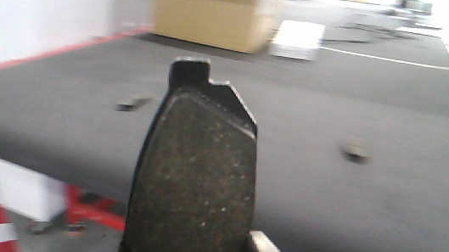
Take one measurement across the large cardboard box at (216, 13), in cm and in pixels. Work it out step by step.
Physical size: about 49.7 cm
Edges: (154, 5), (275, 21)
Apparent size = sqrt((275 - 154)^2 + (21 - 5)^2) = 122 px
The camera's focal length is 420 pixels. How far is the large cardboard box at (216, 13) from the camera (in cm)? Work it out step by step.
Depth = focal length * physical size / apparent size = 420 * 49.7 / 122 = 171.1 cm
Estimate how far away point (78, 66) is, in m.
1.269
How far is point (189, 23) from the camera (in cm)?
166.1
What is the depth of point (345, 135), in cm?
96.3
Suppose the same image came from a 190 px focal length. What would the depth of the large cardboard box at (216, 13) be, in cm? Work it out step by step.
Depth = focal length * physical size / apparent size = 190 * 49.7 / 122 = 77.4 cm
